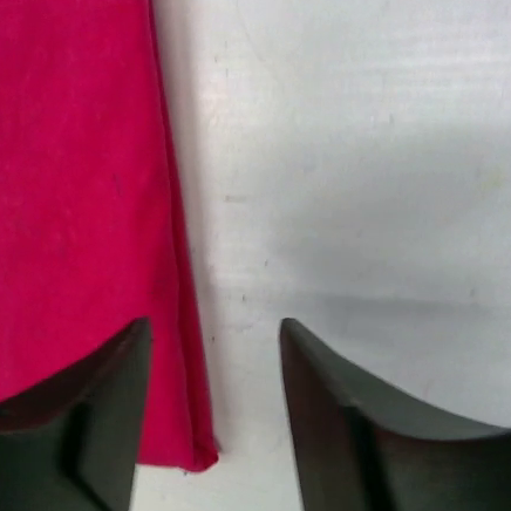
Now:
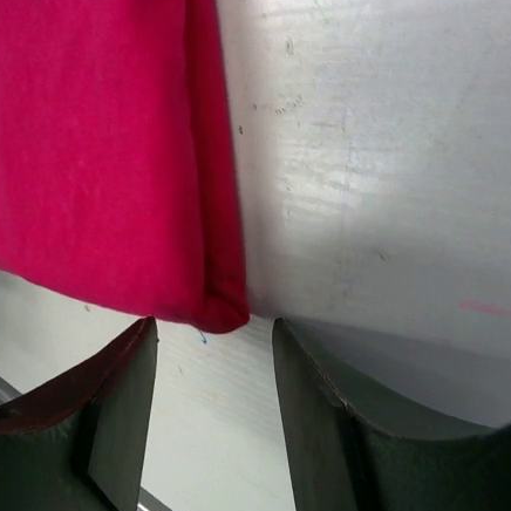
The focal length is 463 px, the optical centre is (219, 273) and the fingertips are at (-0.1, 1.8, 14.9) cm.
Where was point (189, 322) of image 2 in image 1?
[180, 468]
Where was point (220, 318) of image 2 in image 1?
[201, 462]
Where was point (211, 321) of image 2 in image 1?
[196, 465]
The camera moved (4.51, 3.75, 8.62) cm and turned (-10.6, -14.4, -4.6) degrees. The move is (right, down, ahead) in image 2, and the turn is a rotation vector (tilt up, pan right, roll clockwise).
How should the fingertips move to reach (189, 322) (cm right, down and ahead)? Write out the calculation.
Match in image 1: (180, 468)
Lens distortion: small
Without the rotation = (180, 468) rotated by (10.6, 14.4, 4.6) degrees = (285, 375)
Disparity in x = 285 - 189 = 96 px
Pixels from centre = 285 - 219 = 66 px
Depth = (focal length × move right - pixels from centre × move ahead) / disparity = (463 × 4.51 - 66 × 8.62) / 96 = (2088.13 - 568.92) / 96 = 1519.21 / 96 = 15.8 cm
Right of the camera = (x - centre x) × depth / focal length = (189 - 219) × 15.8 / 463 = -1.0 cm
Down from the camera = (y - centre y) × depth / focal length = (322 - 273) × 15.8 / 463 = 1.7 cm
Offset = (right, down, depth) - fingertips = (-1.0, 1.7, 15.8) - (-0.1, 1.8, 14.9) = (-0.9, -0.1, 0.9) cm
If I closed now, would that point be between the fingertips? maybe
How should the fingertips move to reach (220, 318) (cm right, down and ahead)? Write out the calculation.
Match in image 1: (201, 462)
Lens distortion: small
Without the rotation = (201, 462) rotated by (10.6, 14.4, 4.6) degrees = (305, 373)
Disparity in x = 305 - 220 = 85 px
Pixels from centre = 305 - 219 = 86 px
Depth = (focal length × move right - pixels from centre × move ahead) / disparity = (463 × 4.51 - 86 × 8.62) / 85 = (2088.13 - 741.32) / 85 = 1346.81 / 85 = 15.8 cm
Right of the camera = (x - centre x) × depth / focal length = (220 - 219) × 15.8 / 463 = 0.0 cm
Down from the camera = (y - centre y) × depth / focal length = (318 - 273) × 15.8 / 463 = 1.5 cm
Offset = (right, down, depth) - fingertips = (0.0, 1.5, 15.8) - (-0.1, 1.8, 14.9) = (0.1, -0.3, 0.9) cm
If I closed now, would that point be between the fingertips? maybe
